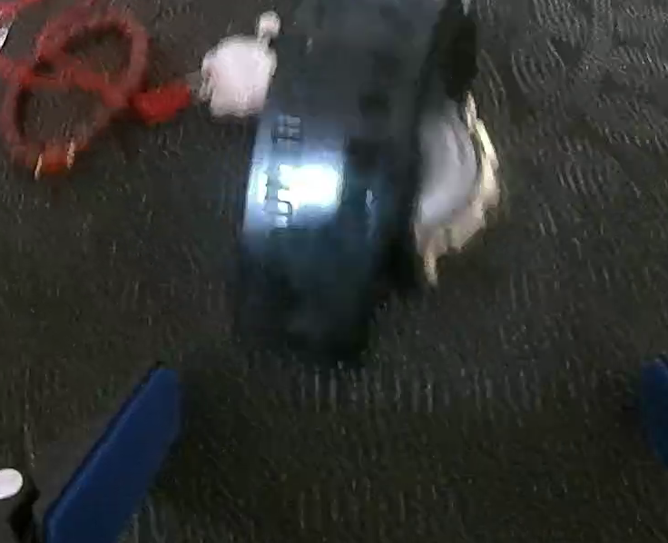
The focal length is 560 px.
Input: How far away from the viewer does point (522, 97) sit? Tell me briefly.
Output: About 141 millimetres from the camera.
Input: Taking 200 millimetres as the threshold, is point (648, 123) beyond it from the camera?
Output: No
Input: Guess how far point (533, 190) is from the lens. Answer in a sentence.
Output: That's 128 millimetres.
Input: What's the range from the camera to point (600, 103)? Tell me briefly.
Output: Maybe 138 millimetres.
